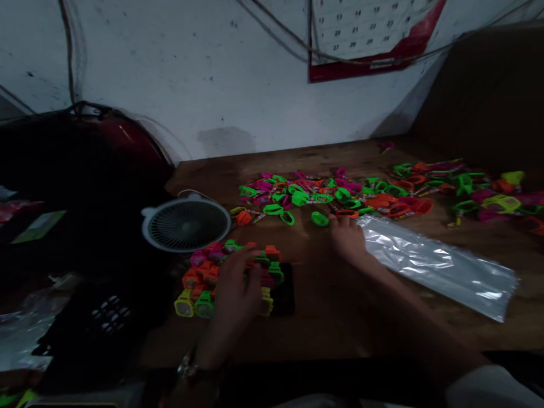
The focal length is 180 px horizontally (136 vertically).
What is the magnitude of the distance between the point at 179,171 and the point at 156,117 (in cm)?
28.8

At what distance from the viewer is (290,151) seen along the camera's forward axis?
86.4cm

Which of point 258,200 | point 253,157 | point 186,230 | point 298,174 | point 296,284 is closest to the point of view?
point 296,284

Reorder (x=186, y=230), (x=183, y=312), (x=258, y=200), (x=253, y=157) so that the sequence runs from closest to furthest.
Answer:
(x=183, y=312)
(x=186, y=230)
(x=258, y=200)
(x=253, y=157)

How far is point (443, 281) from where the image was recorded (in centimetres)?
34.4

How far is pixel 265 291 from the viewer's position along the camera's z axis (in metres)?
0.279

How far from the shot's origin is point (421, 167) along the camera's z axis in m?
0.598

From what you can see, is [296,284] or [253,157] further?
[253,157]

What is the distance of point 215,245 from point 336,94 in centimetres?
82.3

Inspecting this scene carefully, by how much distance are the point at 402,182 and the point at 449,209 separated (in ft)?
0.492

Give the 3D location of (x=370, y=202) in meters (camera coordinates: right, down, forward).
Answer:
(0.275, -0.004, 0.499)

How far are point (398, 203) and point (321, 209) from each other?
20.2 centimetres

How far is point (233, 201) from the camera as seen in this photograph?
64.0 centimetres

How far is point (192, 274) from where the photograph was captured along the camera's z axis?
320mm

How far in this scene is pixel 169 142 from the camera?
82.9cm

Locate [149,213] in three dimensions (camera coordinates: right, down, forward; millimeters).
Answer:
(-257, 26, 375)

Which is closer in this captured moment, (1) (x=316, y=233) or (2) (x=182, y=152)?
(1) (x=316, y=233)

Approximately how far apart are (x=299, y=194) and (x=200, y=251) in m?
0.332

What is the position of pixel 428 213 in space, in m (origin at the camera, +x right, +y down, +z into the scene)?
(0.417, 0.035, 0.478)

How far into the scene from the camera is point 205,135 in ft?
2.629

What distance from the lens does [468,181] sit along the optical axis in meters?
0.499

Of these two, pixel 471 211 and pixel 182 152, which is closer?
pixel 471 211

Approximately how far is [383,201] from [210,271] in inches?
18.93
